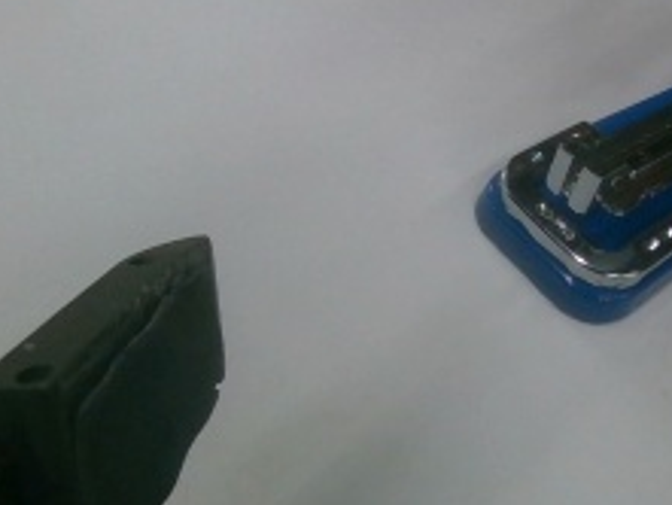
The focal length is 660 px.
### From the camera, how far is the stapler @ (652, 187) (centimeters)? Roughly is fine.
18 cm

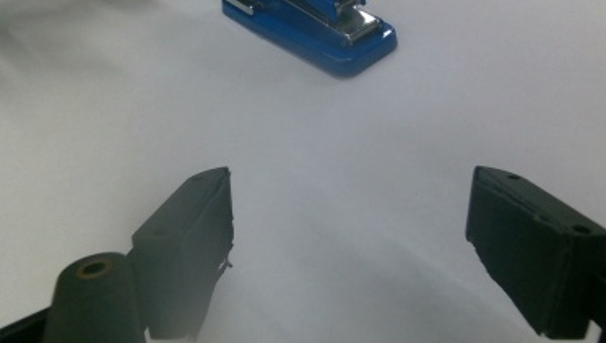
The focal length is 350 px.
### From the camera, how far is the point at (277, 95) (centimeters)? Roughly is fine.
20 cm

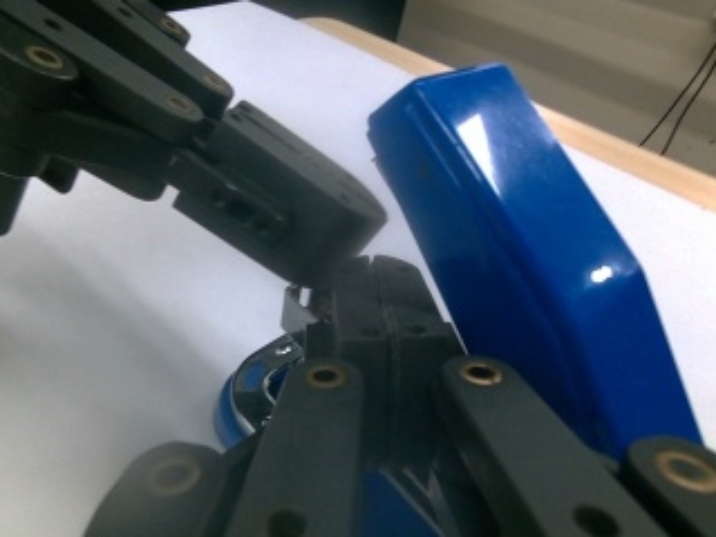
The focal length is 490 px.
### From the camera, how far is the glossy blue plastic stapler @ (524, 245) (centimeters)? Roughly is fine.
7 cm

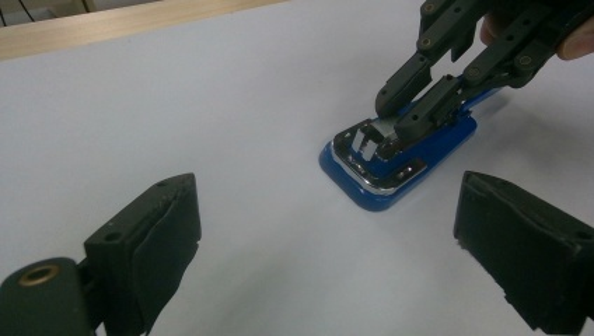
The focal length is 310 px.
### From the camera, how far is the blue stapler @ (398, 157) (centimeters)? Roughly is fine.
19 cm

